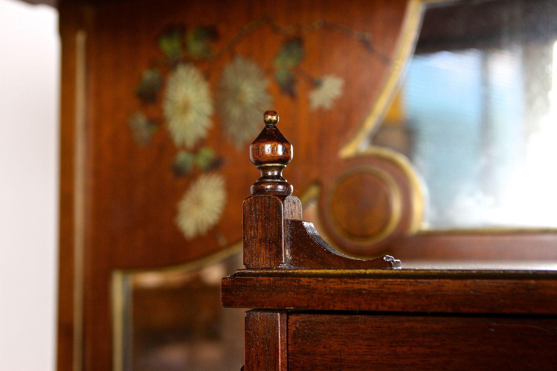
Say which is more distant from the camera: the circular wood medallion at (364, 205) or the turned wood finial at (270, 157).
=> The circular wood medallion
